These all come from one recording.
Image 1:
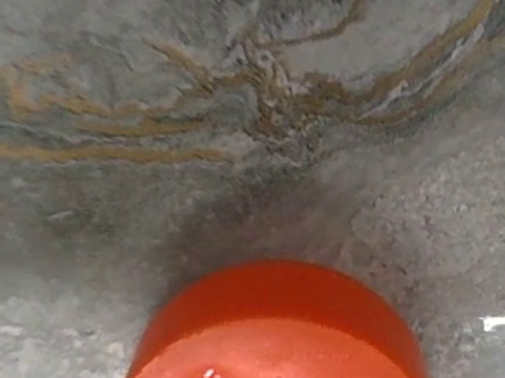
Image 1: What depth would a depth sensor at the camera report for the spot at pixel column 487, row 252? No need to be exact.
11 cm.
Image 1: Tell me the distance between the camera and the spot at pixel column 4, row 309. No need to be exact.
12 cm.
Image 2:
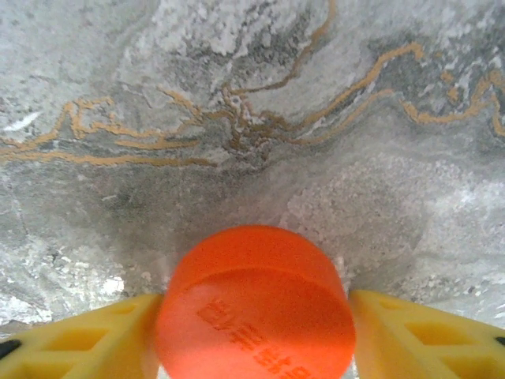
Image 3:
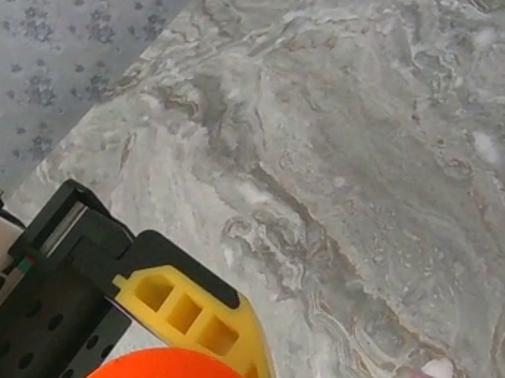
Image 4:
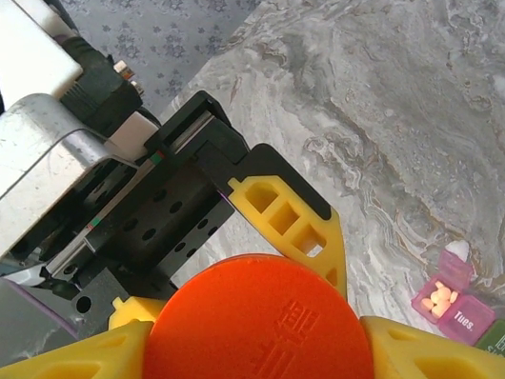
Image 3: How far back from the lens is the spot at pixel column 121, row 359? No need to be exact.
11 cm.
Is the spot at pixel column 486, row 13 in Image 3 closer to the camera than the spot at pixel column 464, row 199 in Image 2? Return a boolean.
False
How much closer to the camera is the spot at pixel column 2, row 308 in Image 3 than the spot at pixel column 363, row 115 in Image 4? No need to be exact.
29 cm.
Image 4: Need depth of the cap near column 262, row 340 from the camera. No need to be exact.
7 cm.
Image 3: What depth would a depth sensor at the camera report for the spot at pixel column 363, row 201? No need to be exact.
49 cm.
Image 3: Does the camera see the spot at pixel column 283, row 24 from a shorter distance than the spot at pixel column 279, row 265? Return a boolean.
False
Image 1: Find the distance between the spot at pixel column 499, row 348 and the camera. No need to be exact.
11 cm.
